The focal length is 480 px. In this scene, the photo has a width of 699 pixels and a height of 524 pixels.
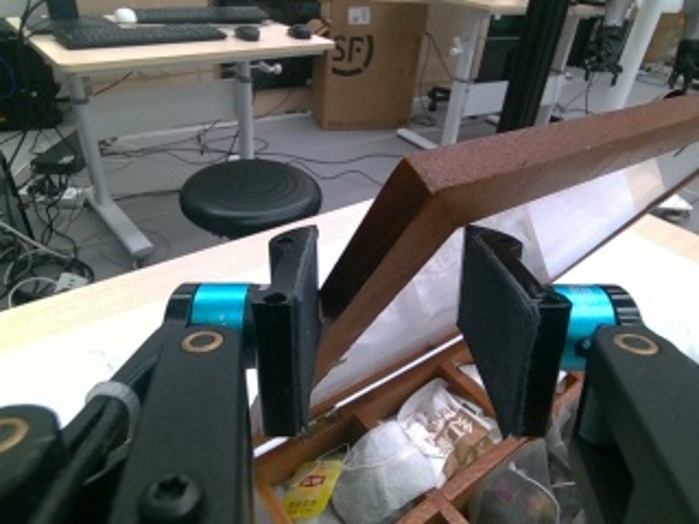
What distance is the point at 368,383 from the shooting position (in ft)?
0.845

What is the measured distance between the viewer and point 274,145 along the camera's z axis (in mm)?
2416

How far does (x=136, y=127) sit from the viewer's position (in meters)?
1.640

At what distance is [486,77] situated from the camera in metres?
2.365

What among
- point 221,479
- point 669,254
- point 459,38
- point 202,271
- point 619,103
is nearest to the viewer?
point 221,479

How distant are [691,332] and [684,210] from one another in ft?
7.124

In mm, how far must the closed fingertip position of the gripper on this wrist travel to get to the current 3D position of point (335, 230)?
408

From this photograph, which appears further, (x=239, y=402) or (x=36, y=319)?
(x=36, y=319)

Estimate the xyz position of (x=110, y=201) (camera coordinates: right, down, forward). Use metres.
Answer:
(-0.857, -0.215, 1.693)

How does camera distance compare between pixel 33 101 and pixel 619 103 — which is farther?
pixel 33 101

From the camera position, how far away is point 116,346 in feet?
1.126

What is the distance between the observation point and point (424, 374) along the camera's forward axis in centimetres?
27.8

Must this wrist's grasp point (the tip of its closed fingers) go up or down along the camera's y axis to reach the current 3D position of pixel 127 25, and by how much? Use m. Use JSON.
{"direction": "up", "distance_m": 0.695}

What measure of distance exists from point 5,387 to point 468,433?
29.2 centimetres

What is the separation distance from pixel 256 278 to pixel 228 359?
36.1cm

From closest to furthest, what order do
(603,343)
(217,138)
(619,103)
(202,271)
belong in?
(603,343), (202,271), (619,103), (217,138)

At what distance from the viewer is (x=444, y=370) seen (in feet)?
0.915

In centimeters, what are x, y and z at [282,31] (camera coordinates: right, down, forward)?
(-21.8, -75.2, 154.2)

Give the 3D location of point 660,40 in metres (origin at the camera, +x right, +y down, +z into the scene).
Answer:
(2.480, -1.767, 3.748)

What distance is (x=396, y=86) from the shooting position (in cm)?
263.3

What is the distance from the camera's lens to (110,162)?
211.1 cm

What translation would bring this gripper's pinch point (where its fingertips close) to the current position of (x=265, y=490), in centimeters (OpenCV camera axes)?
(-4.8, 10.1, 10.2)

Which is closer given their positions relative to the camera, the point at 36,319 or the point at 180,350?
the point at 180,350

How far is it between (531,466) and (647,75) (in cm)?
445.8

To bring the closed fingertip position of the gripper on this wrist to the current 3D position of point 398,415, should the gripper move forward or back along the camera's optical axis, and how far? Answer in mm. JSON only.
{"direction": "forward", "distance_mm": 152}

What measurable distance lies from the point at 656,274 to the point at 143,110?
5.345 feet

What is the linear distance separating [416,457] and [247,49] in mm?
1337
